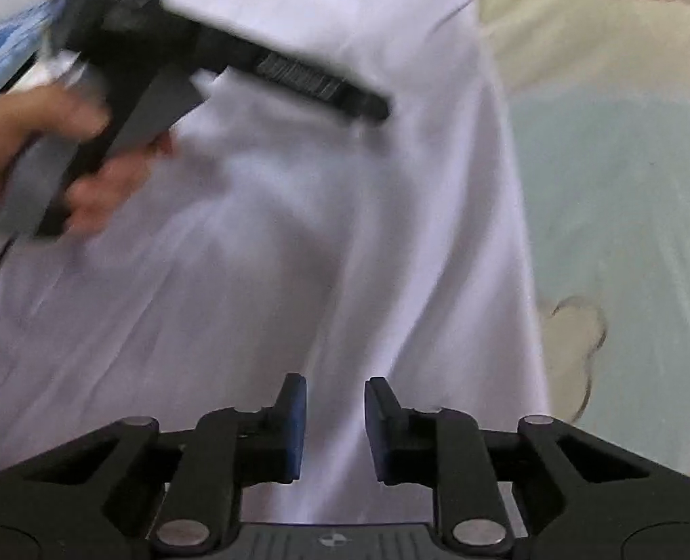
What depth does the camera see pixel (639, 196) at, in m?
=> around 0.232 meters
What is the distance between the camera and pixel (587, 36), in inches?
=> around 12.9 inches
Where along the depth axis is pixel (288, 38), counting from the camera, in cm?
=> around 36.6 centimeters
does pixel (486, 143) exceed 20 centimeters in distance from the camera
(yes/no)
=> yes
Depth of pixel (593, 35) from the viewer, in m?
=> around 0.329 meters
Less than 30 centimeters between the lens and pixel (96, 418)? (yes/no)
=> yes
